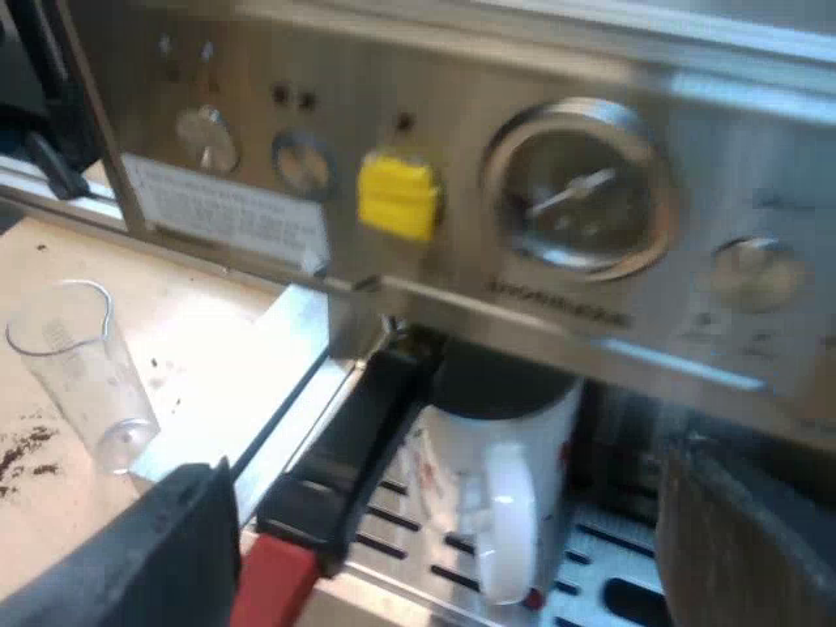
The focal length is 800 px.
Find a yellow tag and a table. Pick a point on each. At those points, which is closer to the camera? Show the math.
Yellow tag: pixel (397, 196), depth ≈ 20.1 cm
Table: pixel (196, 340), depth ≈ 55.1 cm
Comparison: 20.1 < 55.1
Closer to the camera: yellow tag
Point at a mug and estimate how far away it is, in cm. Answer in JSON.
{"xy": [523, 438], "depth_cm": 31.4}
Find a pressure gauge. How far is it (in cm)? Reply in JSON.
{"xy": [581, 196], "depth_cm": 18.7}
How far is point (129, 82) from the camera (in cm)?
21.9
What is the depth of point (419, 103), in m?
0.185
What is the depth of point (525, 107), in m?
0.175
